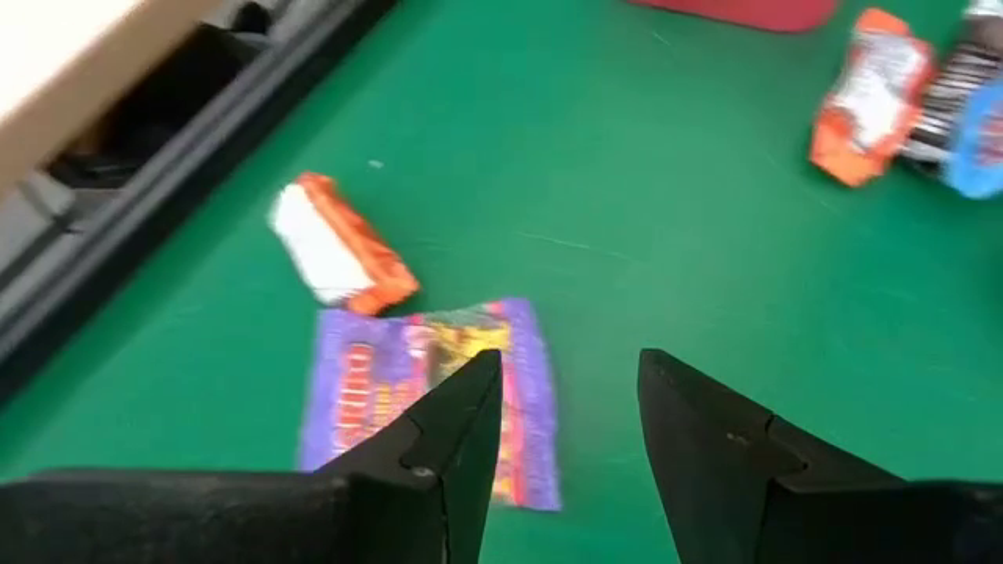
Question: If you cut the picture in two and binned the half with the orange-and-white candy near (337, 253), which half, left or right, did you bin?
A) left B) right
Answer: A) left

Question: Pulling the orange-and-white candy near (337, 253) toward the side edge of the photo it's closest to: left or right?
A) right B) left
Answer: B) left

